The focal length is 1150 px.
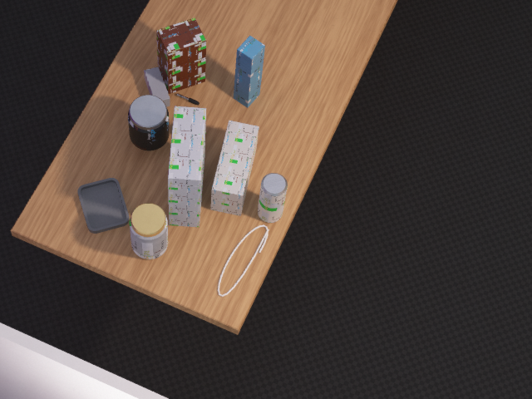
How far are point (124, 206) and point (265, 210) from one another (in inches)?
11.64

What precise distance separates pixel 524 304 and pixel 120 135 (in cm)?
120.9

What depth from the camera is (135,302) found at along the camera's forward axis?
297.0 cm

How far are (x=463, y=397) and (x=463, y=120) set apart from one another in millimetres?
811

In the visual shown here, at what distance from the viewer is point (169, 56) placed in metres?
2.407

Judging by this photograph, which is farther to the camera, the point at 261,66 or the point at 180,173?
the point at 261,66

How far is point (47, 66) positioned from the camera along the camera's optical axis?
3.267 meters

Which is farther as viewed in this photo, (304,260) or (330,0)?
(304,260)

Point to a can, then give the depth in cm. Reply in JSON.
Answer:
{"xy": [272, 197], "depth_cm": 230.5}

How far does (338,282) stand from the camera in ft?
9.943

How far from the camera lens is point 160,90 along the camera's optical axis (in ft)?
8.211

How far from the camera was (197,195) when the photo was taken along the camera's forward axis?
2269mm

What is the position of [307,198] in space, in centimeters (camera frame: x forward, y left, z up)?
(313.4, -11.2, 0.3)

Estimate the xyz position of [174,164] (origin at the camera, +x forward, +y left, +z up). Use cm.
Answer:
(222.1, 17.5, 6.8)

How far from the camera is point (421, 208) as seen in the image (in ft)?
10.310

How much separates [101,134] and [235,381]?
775 millimetres

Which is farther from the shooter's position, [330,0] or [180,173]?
[330,0]

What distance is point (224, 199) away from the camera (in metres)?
2.363
